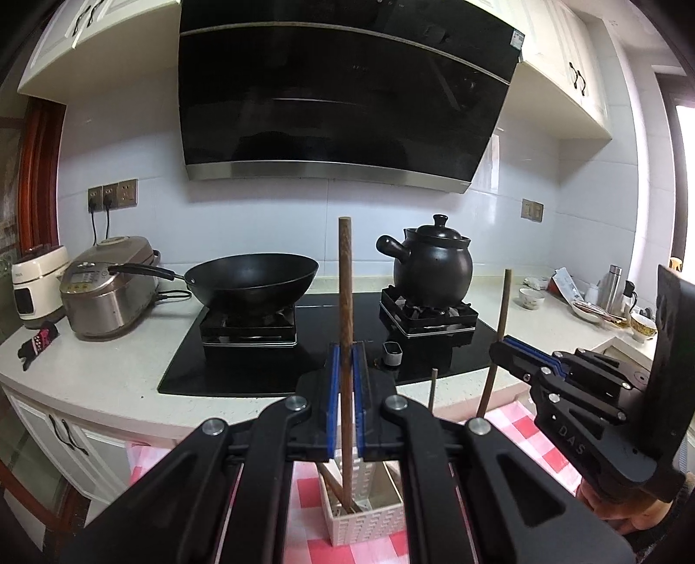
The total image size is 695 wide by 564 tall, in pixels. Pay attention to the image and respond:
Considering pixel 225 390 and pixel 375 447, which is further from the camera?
pixel 225 390

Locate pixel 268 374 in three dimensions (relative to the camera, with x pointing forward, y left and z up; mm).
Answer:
(457, 143, -162)

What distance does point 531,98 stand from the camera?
32.24 inches

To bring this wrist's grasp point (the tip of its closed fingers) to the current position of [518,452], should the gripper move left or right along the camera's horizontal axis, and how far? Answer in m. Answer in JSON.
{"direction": "right", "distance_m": 0.047}

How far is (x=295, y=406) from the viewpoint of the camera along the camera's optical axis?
7.7 centimetres

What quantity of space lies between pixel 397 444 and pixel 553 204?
152.4cm

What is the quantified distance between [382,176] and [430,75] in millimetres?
349

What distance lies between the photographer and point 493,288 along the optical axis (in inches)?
39.35

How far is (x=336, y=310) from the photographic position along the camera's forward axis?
29.23 inches

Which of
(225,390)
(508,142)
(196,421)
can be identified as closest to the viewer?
(196,421)

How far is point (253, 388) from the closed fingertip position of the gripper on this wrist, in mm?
357

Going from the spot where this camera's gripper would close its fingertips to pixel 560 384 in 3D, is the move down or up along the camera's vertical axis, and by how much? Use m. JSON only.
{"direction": "down", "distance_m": 0.021}

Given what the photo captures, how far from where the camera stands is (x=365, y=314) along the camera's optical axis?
725mm

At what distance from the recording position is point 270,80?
1.578 feet

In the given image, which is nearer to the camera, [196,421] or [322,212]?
[196,421]

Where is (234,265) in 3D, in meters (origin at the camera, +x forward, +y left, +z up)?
(0.659, 0.292, 0.053)

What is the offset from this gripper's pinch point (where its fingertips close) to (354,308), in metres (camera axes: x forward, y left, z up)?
(0.633, -0.024, -0.030)

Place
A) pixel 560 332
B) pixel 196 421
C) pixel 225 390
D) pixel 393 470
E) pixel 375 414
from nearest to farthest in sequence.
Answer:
pixel 375 414
pixel 393 470
pixel 196 421
pixel 225 390
pixel 560 332

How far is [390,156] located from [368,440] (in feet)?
2.524

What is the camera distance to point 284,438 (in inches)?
2.51

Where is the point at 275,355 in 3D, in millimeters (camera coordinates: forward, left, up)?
(515, 144, -141)

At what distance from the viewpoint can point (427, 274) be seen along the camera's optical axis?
60.0 cm

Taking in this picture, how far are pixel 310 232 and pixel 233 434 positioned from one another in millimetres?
828

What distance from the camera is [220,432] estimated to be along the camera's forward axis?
62 millimetres

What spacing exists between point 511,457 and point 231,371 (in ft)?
1.609

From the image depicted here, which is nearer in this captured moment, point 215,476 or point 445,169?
point 215,476

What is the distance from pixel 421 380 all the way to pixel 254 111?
2.353ft
